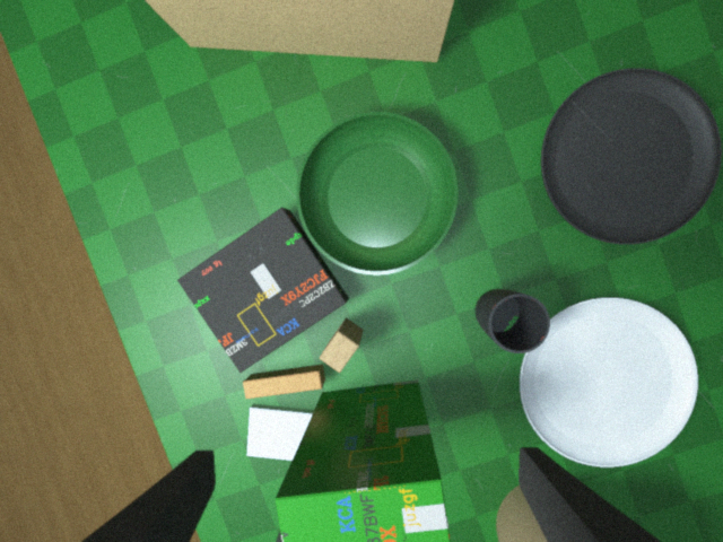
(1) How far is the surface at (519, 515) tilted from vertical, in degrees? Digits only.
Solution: 5
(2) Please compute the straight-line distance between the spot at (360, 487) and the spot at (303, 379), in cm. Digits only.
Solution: 14.2
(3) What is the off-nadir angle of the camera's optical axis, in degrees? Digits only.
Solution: 5
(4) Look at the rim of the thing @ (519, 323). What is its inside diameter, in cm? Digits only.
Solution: 3.8
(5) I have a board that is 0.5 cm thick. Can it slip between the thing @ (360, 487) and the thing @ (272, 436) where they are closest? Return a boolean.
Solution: True
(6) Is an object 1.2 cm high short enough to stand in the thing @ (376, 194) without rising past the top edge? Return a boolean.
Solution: True
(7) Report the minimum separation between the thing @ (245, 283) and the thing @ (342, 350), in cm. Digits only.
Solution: 1.2
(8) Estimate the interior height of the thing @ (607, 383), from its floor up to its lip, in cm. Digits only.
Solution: 0.8
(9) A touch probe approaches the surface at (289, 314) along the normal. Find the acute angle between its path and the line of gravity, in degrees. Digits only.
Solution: 0
